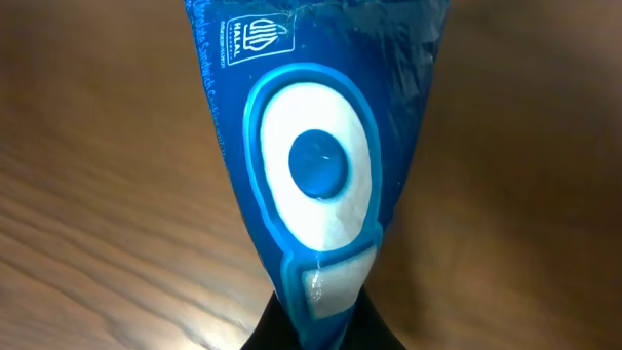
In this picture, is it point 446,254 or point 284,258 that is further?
point 446,254

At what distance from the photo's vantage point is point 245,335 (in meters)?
0.184

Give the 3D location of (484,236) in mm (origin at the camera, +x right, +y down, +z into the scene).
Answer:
(97, 34, 184)

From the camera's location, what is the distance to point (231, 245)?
7.53 inches

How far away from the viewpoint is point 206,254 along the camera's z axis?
19.2 cm

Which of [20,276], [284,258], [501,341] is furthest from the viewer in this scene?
[20,276]

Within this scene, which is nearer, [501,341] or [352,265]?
[352,265]

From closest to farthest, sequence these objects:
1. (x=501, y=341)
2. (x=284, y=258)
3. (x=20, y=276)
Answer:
(x=284, y=258)
(x=501, y=341)
(x=20, y=276)

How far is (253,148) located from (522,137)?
0.182 meters

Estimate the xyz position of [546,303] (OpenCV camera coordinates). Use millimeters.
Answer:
(126, 69, 177)

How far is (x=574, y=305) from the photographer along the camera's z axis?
17.6 cm

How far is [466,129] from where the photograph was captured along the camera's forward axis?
192 mm

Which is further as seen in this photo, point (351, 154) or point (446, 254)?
point (446, 254)

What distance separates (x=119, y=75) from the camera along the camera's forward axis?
0.210 meters

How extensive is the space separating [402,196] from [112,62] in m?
0.200

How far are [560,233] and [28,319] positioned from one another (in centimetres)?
30.6

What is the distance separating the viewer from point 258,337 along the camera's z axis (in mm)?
60

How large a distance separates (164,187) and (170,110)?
0.048 meters

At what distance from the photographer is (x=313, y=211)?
2.52 inches

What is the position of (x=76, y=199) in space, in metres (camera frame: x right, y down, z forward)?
(-0.142, 0.015, 0.201)

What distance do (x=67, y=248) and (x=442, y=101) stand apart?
0.785ft

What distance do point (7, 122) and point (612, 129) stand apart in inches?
14.42

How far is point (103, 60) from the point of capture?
8.36 inches
